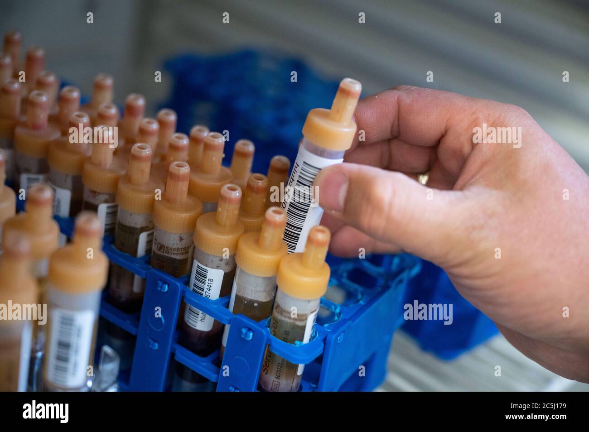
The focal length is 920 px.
### Quick one: is the blood collection tube at pixel (74, 306) under 3 cm wide? Write 1 for yes and 0 for no.
1

### ok so the blood collection tube at pixel (74, 306) and the white label on tube at pixel (303, 199), which one is further away from the camera in this shot
white label on tube

